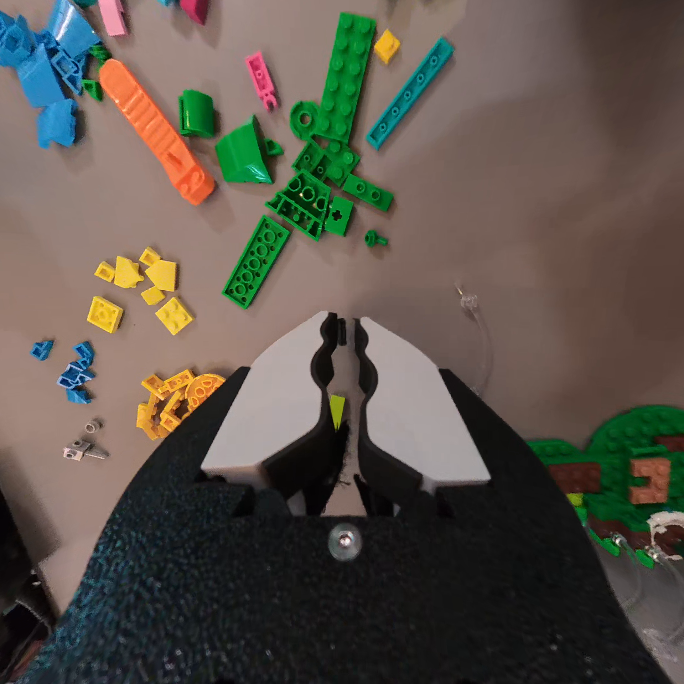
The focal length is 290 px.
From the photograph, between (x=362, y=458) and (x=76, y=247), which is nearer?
(x=362, y=458)

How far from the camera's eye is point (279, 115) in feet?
0.455

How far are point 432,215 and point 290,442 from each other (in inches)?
5.01

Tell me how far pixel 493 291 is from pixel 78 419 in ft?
0.880

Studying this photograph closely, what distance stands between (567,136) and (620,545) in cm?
19.0

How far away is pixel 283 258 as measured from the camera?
154 mm

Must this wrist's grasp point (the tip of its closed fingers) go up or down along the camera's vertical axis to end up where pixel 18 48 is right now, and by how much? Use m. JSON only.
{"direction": "up", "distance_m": 0.128}

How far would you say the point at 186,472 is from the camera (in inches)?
2.50

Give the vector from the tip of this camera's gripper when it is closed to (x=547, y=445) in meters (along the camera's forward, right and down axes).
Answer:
(0.015, 0.113, 0.067)

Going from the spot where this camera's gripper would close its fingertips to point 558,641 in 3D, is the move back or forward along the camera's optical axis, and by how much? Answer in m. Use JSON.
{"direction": "back", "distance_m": 0.104}

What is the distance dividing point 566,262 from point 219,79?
190 mm

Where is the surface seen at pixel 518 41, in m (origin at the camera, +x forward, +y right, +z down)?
(0.123, 0.076, -0.129)

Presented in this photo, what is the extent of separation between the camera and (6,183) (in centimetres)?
15.9

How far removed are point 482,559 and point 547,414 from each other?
145mm

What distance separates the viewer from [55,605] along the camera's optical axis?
0.234 meters

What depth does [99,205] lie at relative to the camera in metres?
0.157

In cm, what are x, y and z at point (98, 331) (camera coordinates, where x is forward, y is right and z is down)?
(17.4, -14.8, -0.6)

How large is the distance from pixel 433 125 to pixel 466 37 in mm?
35

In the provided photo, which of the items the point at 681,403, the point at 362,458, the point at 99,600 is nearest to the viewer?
the point at 99,600

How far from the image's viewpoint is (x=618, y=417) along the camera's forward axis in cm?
15.3

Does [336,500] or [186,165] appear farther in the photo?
[336,500]

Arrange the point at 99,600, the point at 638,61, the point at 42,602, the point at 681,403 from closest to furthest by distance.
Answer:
the point at 99,600 → the point at 638,61 → the point at 681,403 → the point at 42,602

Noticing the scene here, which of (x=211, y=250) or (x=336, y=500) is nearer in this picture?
(x=211, y=250)

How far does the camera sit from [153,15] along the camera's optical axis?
5.26 inches

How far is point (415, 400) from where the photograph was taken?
0.272ft

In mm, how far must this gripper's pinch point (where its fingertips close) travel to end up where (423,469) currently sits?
89

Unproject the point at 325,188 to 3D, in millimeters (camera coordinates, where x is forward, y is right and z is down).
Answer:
(136, -8, -73)
